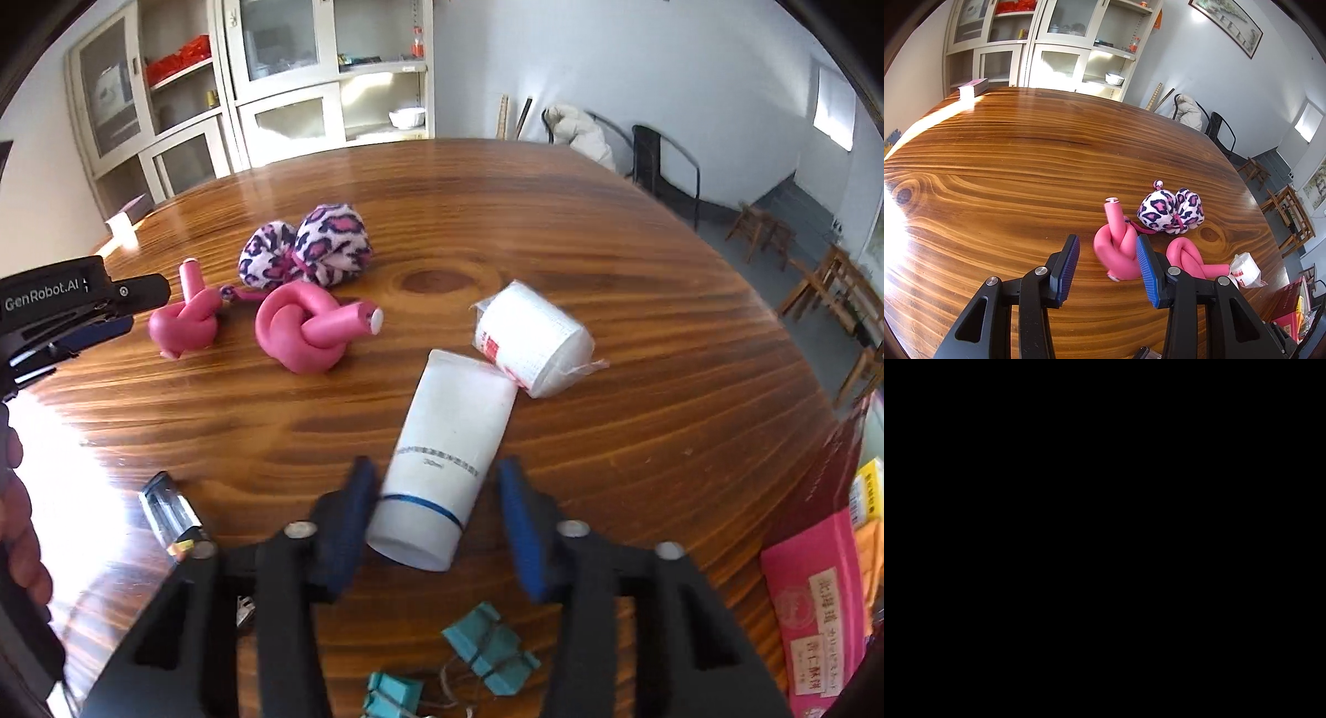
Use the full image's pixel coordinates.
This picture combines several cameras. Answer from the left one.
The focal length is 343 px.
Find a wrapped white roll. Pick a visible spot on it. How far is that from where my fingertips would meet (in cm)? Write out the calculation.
Where the fingertips would meet: at (436, 472), depth ~ 12.9 cm
Wrapped white roll: at (530, 343), depth ~ 14.1 cm
Forward = object depth - fingertip depth = 14.1 - 12.9 = 1.2 cm
Right of the fingertips ~ 4.0 cm
Down from the fingertips ~ -5.1 cm
Straight-line distance = sqrt(forward**2 + right**2 + down**2) = sqrt(1.2**2 + 4.0**2 + (-5.1)**2) = 6.6 cm
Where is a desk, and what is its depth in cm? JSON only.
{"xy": [636, 331], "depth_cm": 18.3}
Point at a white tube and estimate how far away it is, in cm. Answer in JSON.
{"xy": [448, 470], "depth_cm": 11.0}
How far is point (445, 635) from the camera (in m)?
0.089
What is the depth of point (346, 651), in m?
0.088
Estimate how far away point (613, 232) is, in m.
0.267
